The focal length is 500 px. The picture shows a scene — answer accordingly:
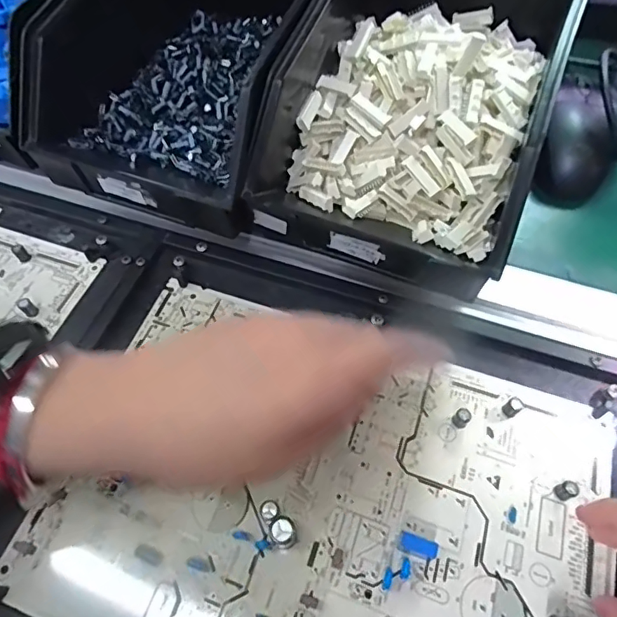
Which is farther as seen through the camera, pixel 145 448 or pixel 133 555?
pixel 133 555

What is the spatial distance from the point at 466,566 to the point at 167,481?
6.37 inches

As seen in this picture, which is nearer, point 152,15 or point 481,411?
point 481,411

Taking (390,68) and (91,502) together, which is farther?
(390,68)

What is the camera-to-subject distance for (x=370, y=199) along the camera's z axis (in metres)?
0.30

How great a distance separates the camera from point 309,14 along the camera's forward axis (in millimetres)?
284

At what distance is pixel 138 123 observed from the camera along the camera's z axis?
1.191 ft

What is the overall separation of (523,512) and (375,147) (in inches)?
8.77

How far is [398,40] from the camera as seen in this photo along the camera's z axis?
1.094ft

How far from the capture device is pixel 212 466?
7.28 inches

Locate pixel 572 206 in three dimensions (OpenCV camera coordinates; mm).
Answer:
(191, -75, 363)

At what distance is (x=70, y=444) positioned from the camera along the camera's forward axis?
175 mm

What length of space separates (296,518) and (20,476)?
0.14 meters

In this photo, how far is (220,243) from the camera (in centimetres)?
35.4

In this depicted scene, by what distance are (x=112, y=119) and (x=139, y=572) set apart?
0.956 feet

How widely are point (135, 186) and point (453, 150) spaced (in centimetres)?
19.7

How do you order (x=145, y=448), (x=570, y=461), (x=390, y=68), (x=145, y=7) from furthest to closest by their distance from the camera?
(x=145, y=7), (x=390, y=68), (x=570, y=461), (x=145, y=448)

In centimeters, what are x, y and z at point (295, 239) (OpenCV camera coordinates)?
(-0.8, -4.3, 30.8)

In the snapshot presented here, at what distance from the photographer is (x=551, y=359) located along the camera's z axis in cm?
31.0

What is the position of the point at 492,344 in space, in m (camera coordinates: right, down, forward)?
(0.115, 0.022, 0.318)

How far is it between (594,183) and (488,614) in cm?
28.7

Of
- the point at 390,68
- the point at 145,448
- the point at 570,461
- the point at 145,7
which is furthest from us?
the point at 145,7

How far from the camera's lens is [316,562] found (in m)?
0.26
